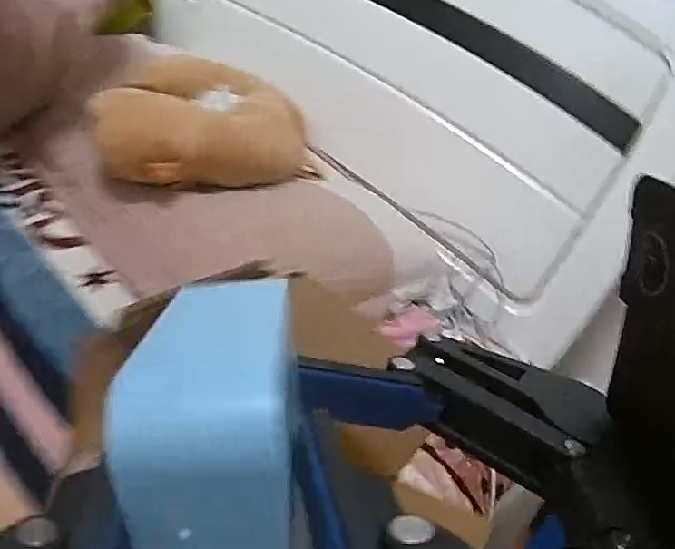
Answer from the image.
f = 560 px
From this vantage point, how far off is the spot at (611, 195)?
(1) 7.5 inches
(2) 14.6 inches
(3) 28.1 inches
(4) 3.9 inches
(3)
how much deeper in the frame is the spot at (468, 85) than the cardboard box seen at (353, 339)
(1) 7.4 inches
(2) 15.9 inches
(2)
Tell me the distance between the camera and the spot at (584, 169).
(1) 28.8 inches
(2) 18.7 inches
(1)
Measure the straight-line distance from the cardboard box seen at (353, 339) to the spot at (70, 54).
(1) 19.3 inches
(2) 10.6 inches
(1)
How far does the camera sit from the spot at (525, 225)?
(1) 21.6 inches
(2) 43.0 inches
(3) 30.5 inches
(3)
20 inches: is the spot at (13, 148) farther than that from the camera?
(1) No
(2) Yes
(2)
